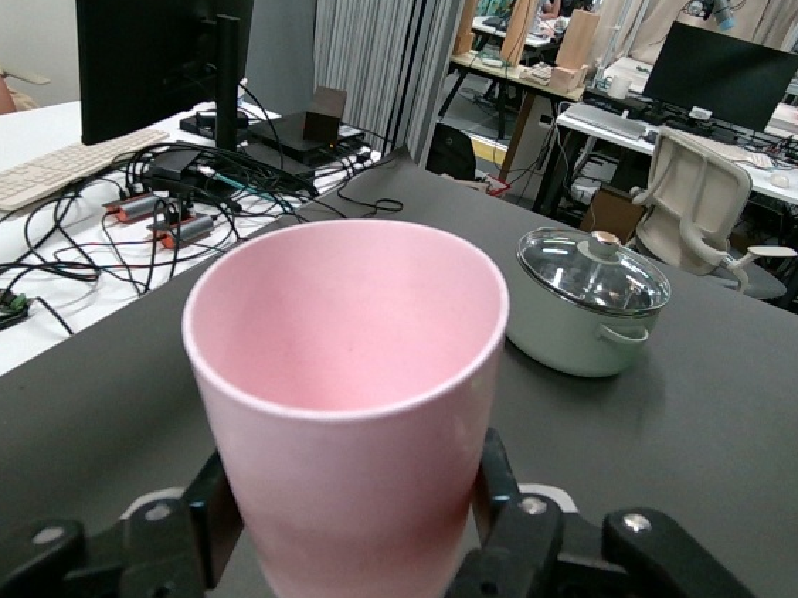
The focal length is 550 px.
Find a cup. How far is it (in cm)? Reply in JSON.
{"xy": [343, 339], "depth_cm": 16.0}
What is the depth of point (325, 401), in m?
0.17
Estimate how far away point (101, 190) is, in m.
1.01
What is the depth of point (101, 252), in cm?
86.4
